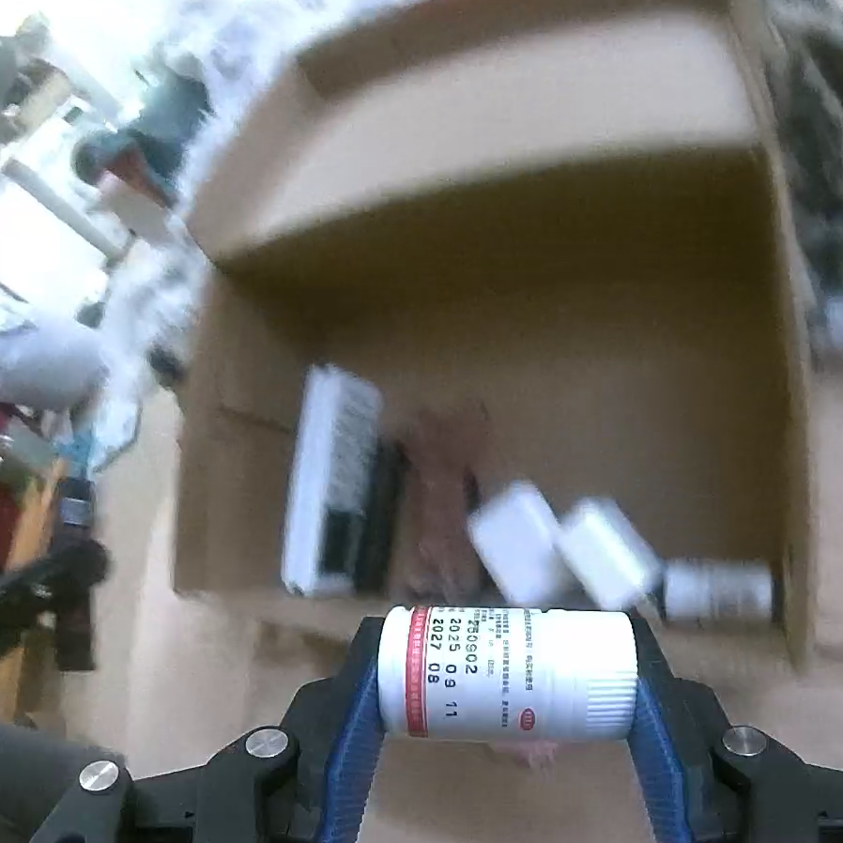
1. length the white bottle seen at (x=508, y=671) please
Estimated 4.6 cm.
